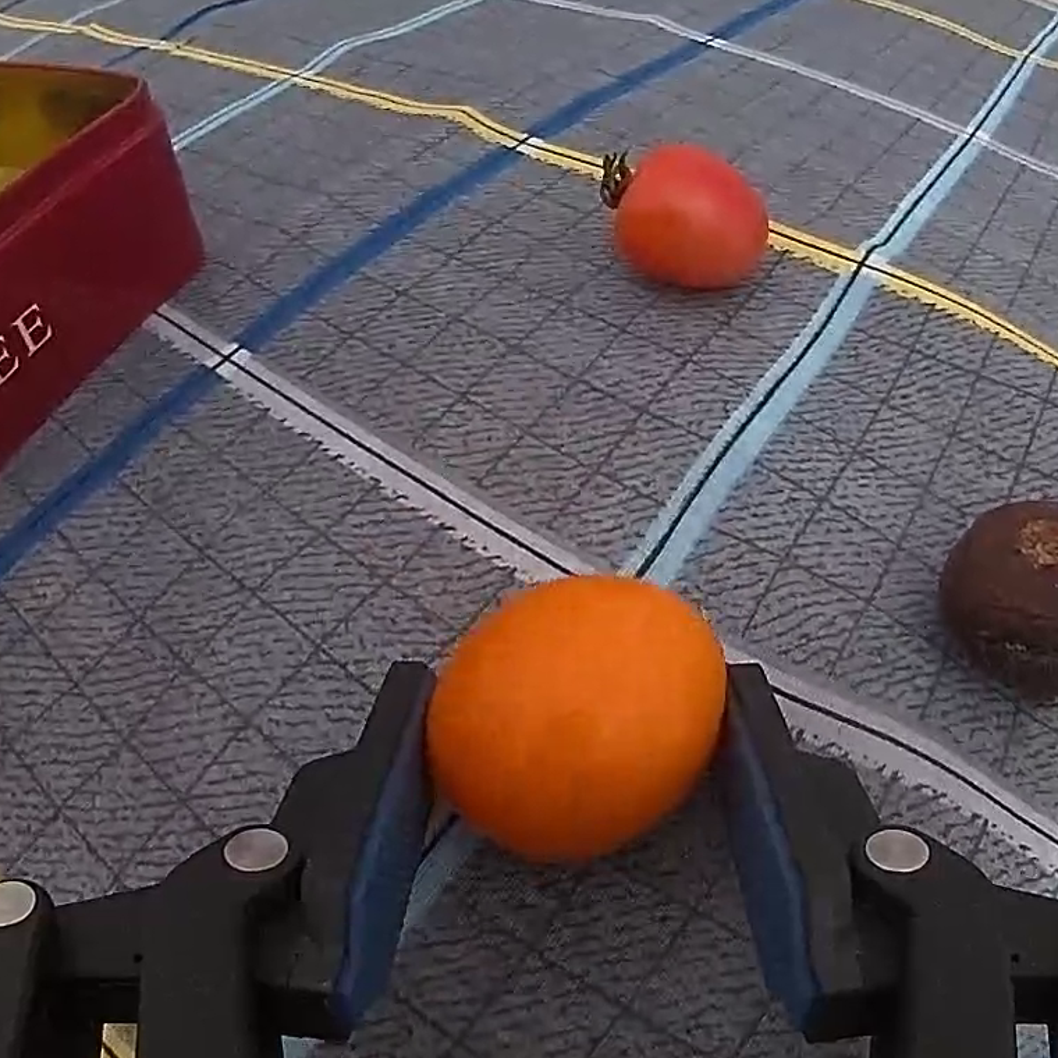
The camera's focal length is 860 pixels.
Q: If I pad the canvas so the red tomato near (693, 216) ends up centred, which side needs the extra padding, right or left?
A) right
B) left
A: A
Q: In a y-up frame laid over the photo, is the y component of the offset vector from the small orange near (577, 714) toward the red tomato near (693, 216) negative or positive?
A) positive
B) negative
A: A
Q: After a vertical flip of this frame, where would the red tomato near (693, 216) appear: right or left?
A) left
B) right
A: B
